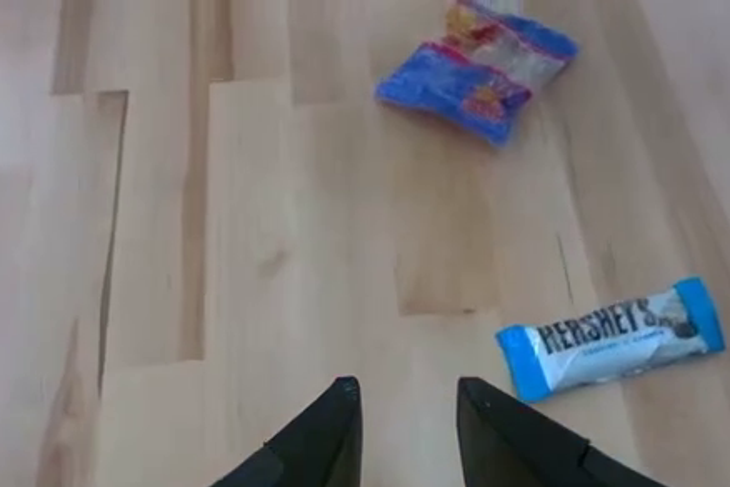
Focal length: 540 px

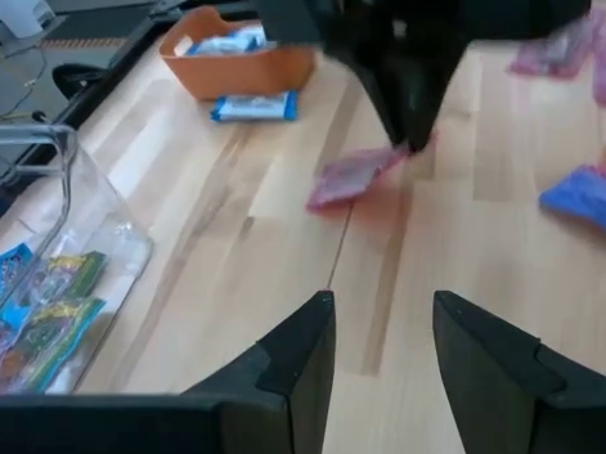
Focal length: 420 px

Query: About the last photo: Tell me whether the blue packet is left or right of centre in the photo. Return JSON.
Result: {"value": "right"}
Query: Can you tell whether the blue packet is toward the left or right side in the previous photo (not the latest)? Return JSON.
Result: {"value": "right"}
